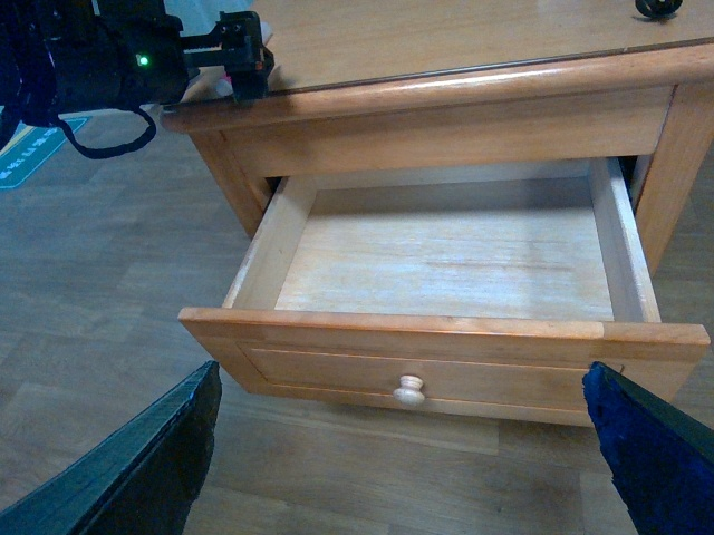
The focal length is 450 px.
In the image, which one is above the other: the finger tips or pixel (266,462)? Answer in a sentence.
In the image, the finger tips are above pixel (266,462).
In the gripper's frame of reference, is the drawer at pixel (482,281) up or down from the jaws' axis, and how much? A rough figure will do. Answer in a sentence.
The gripper's vertical error to the drawer at pixel (482,281), expressed in its own frame, is 16 cm down.
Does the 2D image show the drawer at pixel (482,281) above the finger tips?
Yes.
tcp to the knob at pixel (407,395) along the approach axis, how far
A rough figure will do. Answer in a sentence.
Ignoring sideways offset, the knob at pixel (407,395) is ahead of the fingertips along the approach axis by 17 cm.
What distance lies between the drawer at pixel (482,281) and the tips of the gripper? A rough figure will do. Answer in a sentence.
Right now, the drawer at pixel (482,281) is 36 cm from the gripper tips.
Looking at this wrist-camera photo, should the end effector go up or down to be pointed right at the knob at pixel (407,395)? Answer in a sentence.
As shown by the wrist cam, the gripper reaches the knob at pixel (407,395) in aim by moving down.
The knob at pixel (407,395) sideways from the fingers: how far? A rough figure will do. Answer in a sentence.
The left/right gap between the gripper fingers and the knob at pixel (407,395) measures 3 cm to the right.
